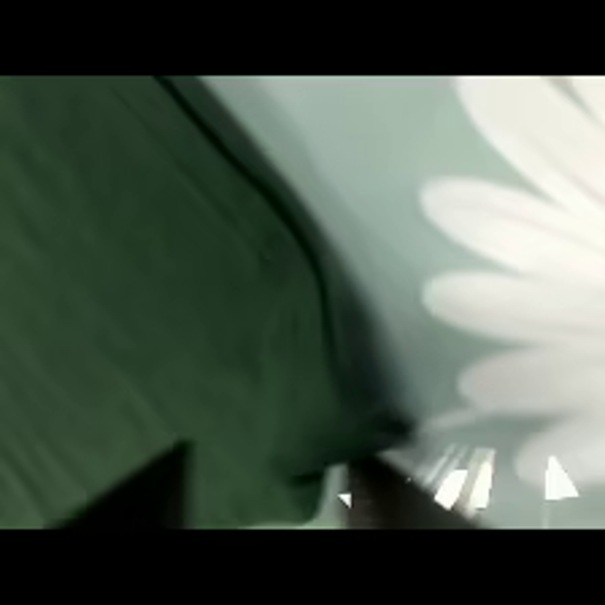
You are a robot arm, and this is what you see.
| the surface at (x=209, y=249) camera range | 17.8 centimeters |
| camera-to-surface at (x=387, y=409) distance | 16.9 centimeters |
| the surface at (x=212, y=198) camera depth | 16.5 centimeters |
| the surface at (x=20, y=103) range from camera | 19.0 centimeters |
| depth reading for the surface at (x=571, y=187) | 11.2 centimeters |
